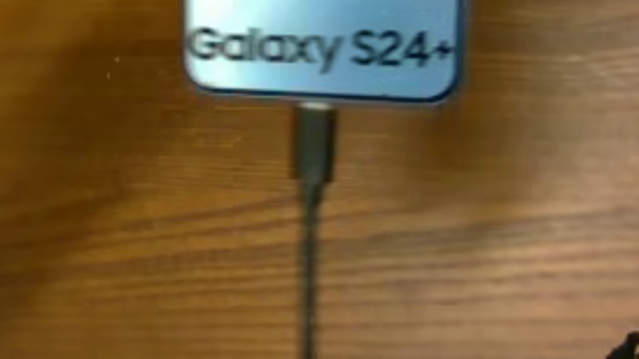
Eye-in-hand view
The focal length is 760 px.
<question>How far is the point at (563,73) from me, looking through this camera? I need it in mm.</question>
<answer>372 mm</answer>
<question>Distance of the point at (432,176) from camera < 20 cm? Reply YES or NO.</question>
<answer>NO</answer>
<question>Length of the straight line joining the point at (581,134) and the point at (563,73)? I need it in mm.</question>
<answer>30 mm</answer>
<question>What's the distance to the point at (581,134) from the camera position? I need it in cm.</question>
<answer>37 cm</answer>
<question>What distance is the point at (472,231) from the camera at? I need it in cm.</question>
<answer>38 cm</answer>
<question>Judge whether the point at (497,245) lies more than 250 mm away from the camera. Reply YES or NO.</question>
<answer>YES</answer>
